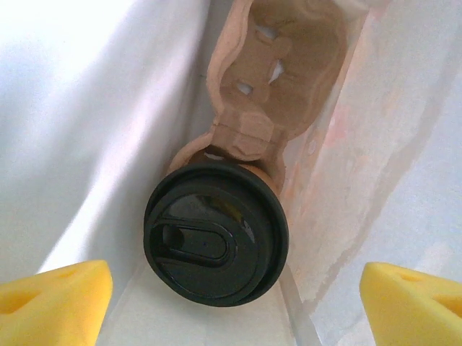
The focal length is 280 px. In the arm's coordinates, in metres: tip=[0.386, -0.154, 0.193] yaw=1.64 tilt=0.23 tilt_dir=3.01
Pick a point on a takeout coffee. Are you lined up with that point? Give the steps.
Takeout coffee: at (214, 235)
Going straight down, the gripper lands at: (230, 211)
Offset right in the image ≈ -0.008 m
Offset up in the image ≈ -0.014 m
Image right, in the arm's axes = (cos(yaw), sin(yaw)) = (cos(1.64), sin(1.64)) = (-0.069, 0.998)
Image up, in the arm's axes = (-sin(yaw), cos(yaw)) = (-0.998, -0.069)
Move = offset right · image right + offset up · image up = -0.008 · (-0.069, 0.998) + (-0.014) · (-0.998, -0.069) = (0.015, -0.007) m
Target = tip + move = (0.386, -0.154) + (0.015, -0.007) = (0.401, -0.161) m
Length of the move = √(0.015² + (-0.007)²) = 0.017 m
Lined up (within 0.02 m)? 0.017 < 0.02, so yes
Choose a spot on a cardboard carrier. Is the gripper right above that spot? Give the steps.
Cardboard carrier: at (277, 72)
Going straight down, the gripper lands at: (230, 211)
Offset right in the image ≈ 0.044 m
Offset up in the image ≈ 0.081 m
Image right, in the arm's axes = (cos(yaw), sin(yaw)) = (cos(1.64), sin(1.64)) = (-0.069, 0.998)
Image up, in the arm's axes = (-sin(yaw), cos(yaw)) = (-0.998, -0.069)
Move = offset right · image right + offset up · image up = 0.044 · (-0.069, 0.998) + 0.081 · (-0.998, -0.069) = (-0.084, 0.038) m
Target = tip + move = (0.386, -0.154) + (-0.084, 0.038) = (0.302, -0.116) m
Length of the move = √((-0.084)² + 0.038²) = 0.092 m
Lined up (within 0.02 m)? 0.092 ≥ 0.02, so no
